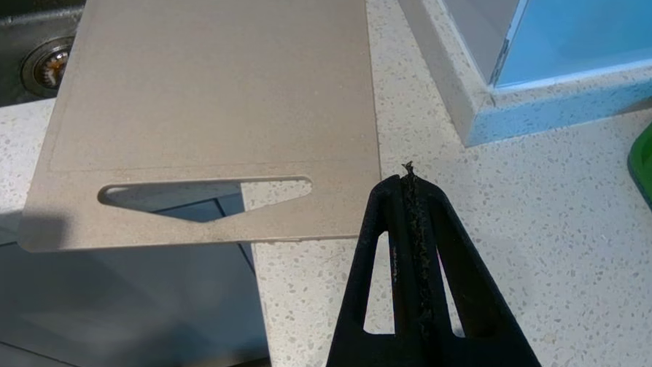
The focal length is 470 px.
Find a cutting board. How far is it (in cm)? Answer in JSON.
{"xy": [216, 94], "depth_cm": 38.3}
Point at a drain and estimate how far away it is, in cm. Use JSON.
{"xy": [44, 65], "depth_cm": 69.8}
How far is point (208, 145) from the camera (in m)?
0.360
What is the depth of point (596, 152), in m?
0.376
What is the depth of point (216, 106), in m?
0.377
